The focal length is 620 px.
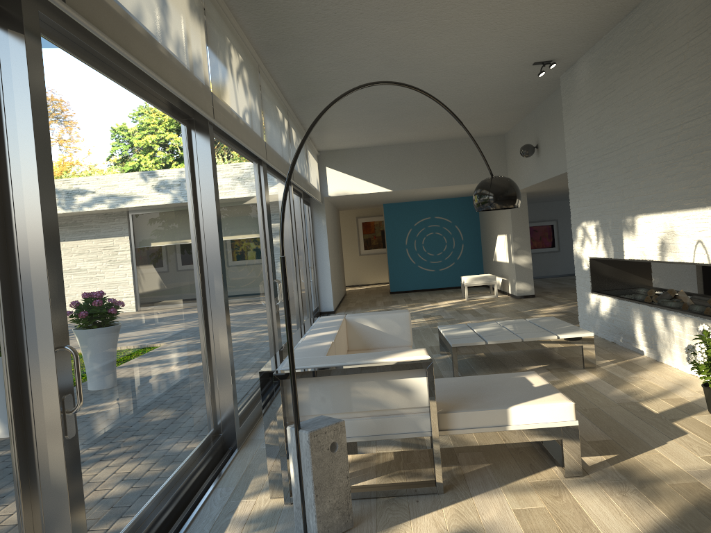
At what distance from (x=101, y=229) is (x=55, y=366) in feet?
2.29

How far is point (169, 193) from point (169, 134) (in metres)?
0.35

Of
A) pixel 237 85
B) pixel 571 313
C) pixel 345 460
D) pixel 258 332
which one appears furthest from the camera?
pixel 571 313

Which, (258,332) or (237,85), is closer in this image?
(237,85)

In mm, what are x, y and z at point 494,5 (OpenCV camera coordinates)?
(1116, -2027, 4938)

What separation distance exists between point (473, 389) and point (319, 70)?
404 cm

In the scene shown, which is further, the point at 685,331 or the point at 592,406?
the point at 685,331

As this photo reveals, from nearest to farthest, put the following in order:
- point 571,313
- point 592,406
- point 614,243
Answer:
point 592,406, point 614,243, point 571,313

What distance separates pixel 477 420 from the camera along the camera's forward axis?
119 inches

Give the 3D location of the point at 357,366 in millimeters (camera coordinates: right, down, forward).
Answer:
(12, 522, 2968)

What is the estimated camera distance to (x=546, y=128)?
8706 mm

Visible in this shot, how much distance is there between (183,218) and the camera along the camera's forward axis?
3618mm

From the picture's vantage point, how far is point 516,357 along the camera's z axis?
605 cm

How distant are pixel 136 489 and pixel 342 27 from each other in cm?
392

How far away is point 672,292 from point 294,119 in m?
5.00

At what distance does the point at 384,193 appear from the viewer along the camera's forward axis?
11.8m

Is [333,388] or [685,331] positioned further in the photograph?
[685,331]

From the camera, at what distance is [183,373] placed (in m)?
3.38

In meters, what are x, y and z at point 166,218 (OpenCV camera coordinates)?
(-1.02, -0.21, 3.32)

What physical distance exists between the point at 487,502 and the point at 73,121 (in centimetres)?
240

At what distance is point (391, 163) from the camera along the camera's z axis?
1145cm

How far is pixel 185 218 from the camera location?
12.0 ft

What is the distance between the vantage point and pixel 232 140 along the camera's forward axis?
183 inches
